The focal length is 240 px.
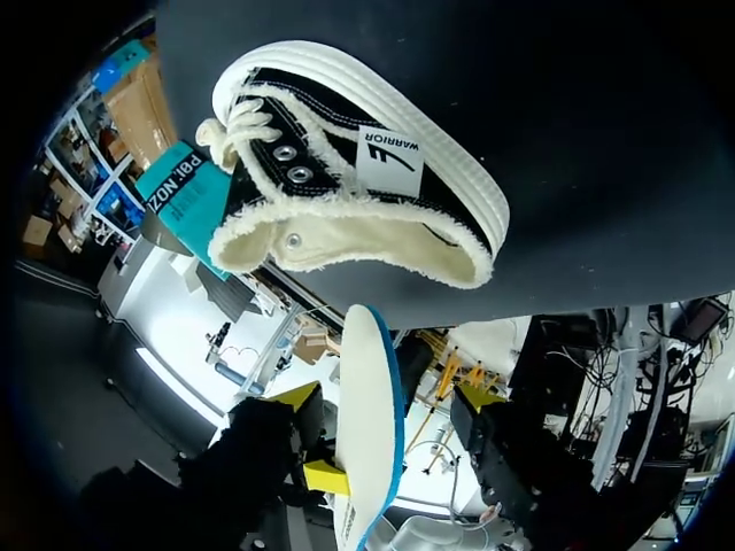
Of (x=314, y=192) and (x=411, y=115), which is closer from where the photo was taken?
(x=314, y=192)

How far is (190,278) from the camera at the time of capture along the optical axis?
2.77 metres

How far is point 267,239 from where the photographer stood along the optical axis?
0.14m

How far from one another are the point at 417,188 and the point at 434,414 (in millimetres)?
3361

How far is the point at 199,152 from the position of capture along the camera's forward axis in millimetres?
314

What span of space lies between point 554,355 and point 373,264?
3.692 feet

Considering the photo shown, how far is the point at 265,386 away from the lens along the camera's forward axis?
4.989ft

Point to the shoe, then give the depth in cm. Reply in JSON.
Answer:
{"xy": [357, 172], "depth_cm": 10.1}

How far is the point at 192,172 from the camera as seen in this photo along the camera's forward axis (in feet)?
1.00

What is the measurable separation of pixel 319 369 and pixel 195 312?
2086 mm

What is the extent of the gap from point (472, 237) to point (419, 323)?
12.07 inches

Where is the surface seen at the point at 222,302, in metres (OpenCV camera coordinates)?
(-2.151, 0.128, 2.709)

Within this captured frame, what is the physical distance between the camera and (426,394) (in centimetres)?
308.3

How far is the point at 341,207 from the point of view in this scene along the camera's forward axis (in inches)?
3.63

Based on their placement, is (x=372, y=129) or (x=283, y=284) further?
(x=283, y=284)

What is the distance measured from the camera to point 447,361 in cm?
299.6

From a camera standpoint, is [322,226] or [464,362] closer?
[322,226]

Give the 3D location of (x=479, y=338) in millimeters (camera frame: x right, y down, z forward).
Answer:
(983, 462, 2302)
